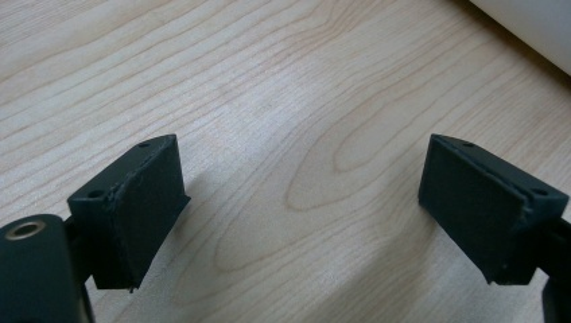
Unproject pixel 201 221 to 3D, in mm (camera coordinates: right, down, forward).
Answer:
(-29, 21, 101)

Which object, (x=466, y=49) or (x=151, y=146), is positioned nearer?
(x=151, y=146)

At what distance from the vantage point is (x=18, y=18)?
0.435 feet

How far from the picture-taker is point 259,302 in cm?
9.1

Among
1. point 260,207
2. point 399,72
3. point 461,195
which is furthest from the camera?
point 399,72

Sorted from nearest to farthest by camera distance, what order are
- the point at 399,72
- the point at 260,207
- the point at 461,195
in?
the point at 461,195
the point at 260,207
the point at 399,72

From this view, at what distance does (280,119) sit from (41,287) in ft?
0.29

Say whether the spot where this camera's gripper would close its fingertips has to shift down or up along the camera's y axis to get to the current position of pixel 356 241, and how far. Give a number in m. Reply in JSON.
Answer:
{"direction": "down", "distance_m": 0.032}

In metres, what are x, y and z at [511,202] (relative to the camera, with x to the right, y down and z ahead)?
(0.051, 0.009, 0.065)

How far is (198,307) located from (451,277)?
8.2 cm

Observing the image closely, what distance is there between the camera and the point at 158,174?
0.08 m

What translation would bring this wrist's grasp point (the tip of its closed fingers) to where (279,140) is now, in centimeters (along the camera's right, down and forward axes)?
(-0.7, -0.3, 0.5)

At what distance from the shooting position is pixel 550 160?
0.367ft

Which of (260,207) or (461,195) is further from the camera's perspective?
(260,207)

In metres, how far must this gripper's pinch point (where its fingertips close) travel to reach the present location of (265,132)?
0.01

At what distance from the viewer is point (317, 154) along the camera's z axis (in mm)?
111

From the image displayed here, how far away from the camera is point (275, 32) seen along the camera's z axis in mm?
133

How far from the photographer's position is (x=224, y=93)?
0.394 feet

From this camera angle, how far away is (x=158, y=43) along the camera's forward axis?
12.9cm

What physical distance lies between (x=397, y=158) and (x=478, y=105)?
45mm

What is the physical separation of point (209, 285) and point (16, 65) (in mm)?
124

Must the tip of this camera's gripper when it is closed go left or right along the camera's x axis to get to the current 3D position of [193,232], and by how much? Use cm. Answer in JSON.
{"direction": "left", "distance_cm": 3.6}

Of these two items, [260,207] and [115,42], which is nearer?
[260,207]

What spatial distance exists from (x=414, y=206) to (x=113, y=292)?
10.2 cm

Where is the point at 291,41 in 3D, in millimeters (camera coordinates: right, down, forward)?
(3, -54, 131)

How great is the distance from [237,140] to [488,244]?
85mm

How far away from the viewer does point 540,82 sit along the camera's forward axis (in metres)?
0.13
